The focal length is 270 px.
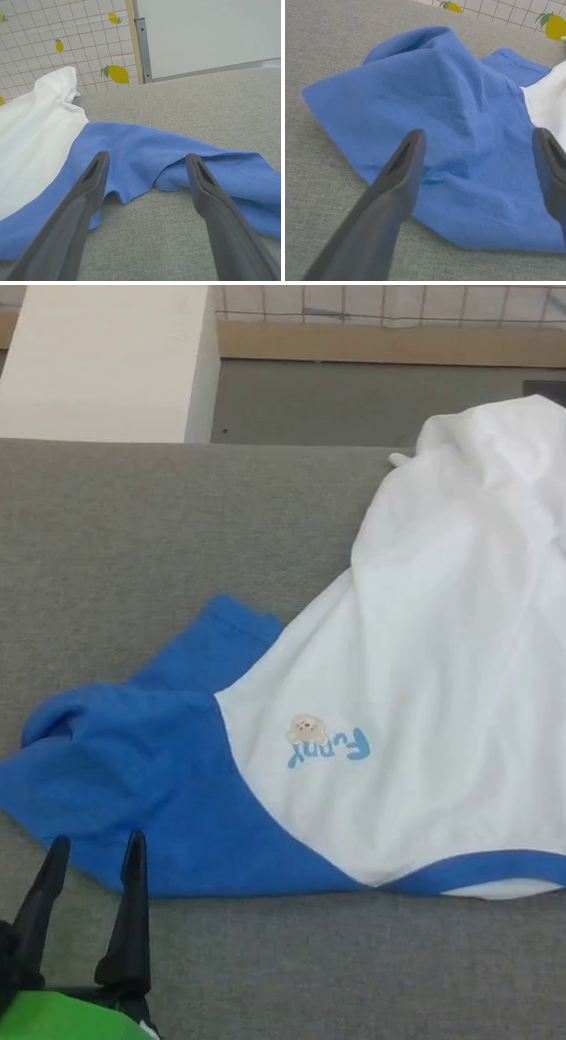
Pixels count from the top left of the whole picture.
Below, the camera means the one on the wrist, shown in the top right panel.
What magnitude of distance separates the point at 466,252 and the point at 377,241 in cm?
8.7

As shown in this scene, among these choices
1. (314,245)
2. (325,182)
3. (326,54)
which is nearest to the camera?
(314,245)

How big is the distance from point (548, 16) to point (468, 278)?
87.9 centimetres

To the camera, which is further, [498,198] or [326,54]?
[326,54]

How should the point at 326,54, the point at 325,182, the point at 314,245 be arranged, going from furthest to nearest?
1. the point at 326,54
2. the point at 325,182
3. the point at 314,245

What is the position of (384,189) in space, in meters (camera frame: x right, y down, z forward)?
(-0.011, 0.014, 0.083)

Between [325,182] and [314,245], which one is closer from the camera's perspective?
[314,245]

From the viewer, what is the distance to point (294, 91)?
20.1 centimetres

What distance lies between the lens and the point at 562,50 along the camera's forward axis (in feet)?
1.10

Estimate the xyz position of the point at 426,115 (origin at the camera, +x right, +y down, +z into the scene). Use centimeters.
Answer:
(0.1, -1.4, 15.4)

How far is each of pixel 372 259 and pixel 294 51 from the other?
0.692 ft

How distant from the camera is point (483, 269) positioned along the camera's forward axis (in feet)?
0.46

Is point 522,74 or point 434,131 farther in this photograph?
point 522,74

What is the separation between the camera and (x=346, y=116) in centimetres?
15.6

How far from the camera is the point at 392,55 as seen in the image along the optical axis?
0.15 metres

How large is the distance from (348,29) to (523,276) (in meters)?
0.25

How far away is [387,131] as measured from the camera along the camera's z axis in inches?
6.01

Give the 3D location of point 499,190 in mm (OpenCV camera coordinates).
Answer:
(45, 30, 161)

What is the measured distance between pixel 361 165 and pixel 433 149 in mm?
40

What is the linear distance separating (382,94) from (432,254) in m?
0.09

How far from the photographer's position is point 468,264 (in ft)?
0.46

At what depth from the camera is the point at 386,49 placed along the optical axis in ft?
0.54

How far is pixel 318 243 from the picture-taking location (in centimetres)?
14.1
